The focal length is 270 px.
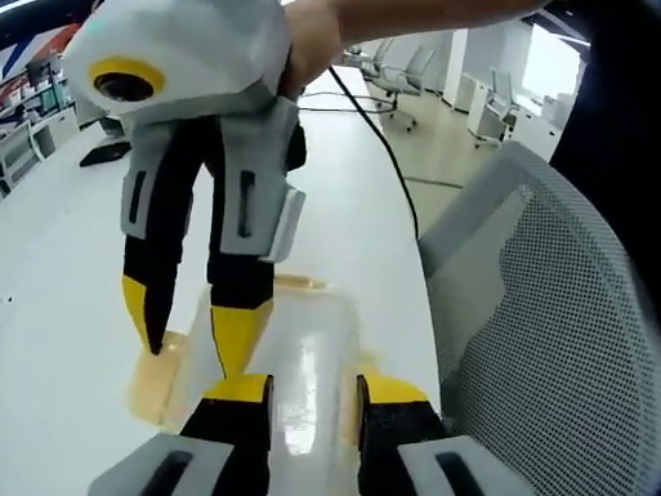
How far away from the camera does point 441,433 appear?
6.3 centimetres

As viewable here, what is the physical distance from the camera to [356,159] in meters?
0.48

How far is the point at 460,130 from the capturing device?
329.8 cm

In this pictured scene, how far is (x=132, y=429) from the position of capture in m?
0.14

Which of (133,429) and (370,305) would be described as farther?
(370,305)

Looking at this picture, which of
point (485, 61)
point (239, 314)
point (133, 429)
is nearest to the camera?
point (239, 314)

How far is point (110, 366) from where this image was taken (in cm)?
17.7

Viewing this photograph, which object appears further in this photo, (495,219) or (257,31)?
(495,219)

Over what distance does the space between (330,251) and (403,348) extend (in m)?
0.14

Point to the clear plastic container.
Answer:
[311, 349]

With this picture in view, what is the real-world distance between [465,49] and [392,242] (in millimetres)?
4621

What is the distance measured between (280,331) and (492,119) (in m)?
3.90

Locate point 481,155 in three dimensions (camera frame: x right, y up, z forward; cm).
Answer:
(181.4, 110.3, 277.2)

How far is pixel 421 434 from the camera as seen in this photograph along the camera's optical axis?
6.3 centimetres

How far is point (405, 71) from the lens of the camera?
2429 mm

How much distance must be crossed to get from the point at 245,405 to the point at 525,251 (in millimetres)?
245

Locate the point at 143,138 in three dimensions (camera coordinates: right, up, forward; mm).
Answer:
(-93, 55, 105)

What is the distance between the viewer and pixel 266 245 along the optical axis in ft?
0.34

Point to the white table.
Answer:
(25,278)
